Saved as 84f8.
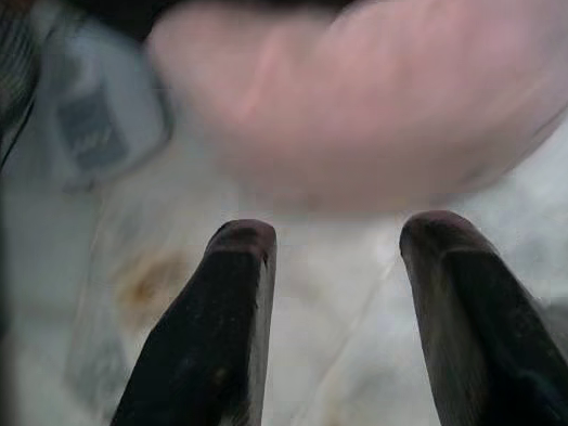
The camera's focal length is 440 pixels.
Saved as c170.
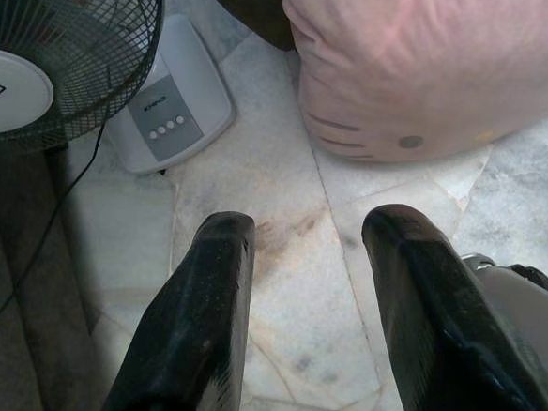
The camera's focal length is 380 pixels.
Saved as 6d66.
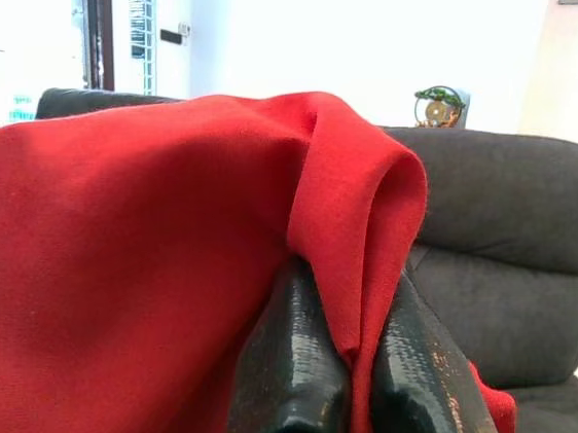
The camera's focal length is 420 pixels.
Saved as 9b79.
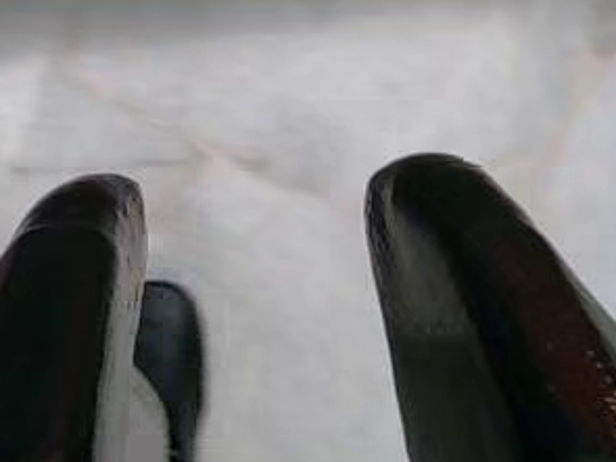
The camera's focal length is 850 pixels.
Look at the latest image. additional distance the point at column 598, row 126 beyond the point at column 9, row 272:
60 cm
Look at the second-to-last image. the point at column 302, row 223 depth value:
7 cm
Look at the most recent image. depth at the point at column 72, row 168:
62 cm
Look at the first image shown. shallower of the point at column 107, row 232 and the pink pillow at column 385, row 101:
The pink pillow at column 385, row 101
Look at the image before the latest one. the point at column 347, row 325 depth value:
6 cm
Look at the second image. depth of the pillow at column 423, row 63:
36 cm
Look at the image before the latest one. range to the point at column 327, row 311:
6 cm
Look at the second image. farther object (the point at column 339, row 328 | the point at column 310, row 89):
The point at column 339, row 328
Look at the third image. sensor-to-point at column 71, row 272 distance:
9 cm
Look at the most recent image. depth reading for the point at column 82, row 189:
9 cm
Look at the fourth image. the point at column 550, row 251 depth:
8 cm
